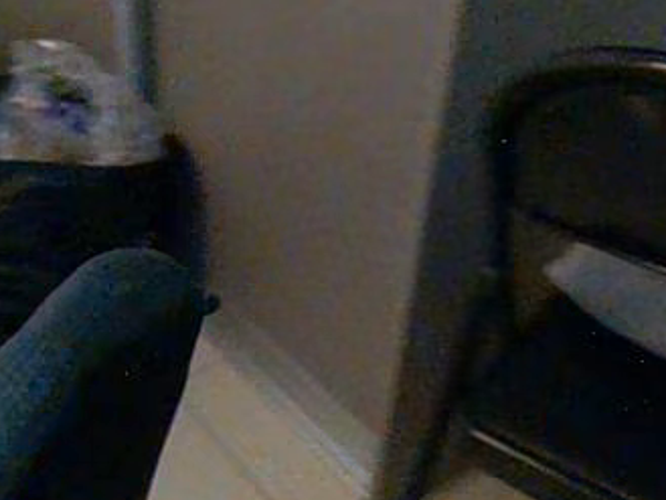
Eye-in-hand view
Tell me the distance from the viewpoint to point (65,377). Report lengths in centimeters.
7 cm.

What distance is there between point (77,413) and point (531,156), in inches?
21 in.

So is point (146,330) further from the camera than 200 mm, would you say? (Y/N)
N.

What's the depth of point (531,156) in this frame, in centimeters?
57 cm.

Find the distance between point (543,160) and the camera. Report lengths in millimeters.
565 mm.

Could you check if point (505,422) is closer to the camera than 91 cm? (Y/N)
Y.

